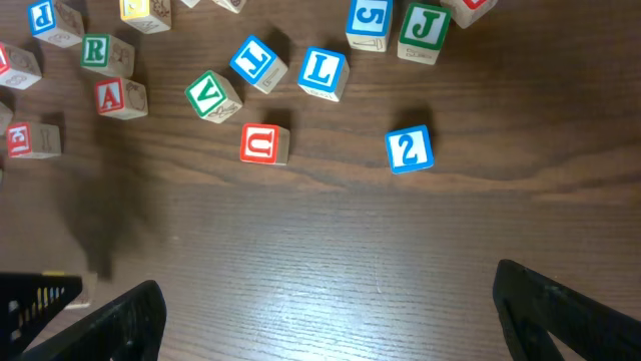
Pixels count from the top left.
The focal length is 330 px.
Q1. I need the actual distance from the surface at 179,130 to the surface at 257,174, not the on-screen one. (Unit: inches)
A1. Roughly 3.5 inches.

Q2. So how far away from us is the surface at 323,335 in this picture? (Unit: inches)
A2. Roughly 10.8 inches.

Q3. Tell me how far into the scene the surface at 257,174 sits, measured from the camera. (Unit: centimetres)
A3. Roughly 28.7 centimetres.

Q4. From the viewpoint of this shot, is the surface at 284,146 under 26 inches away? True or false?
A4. True.

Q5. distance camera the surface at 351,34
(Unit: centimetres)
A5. Roughly 23.9 centimetres.

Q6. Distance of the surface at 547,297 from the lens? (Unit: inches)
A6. Roughly 2.8 inches.

